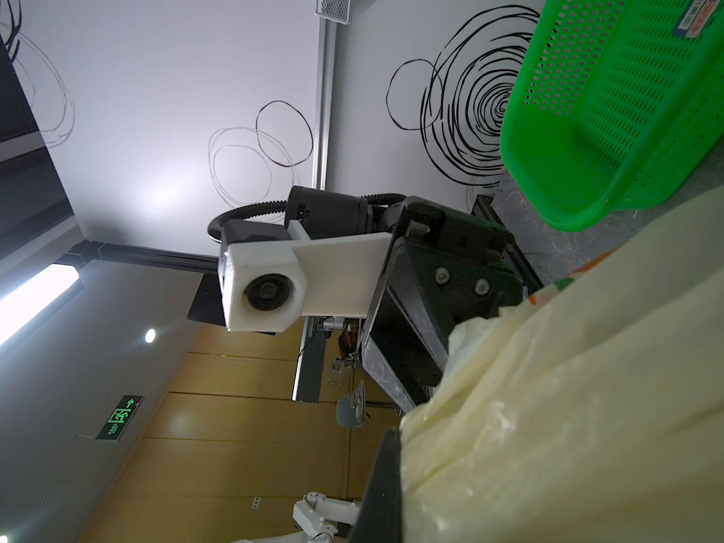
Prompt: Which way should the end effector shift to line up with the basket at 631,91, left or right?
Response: Right.

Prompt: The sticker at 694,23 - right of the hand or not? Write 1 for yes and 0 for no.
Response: 1

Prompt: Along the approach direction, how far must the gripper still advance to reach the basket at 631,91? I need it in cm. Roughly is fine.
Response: 34 centimetres.

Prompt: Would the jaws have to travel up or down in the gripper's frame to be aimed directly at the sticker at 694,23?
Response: Up.

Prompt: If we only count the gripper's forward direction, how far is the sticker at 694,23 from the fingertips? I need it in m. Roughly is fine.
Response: 0.30 metres.

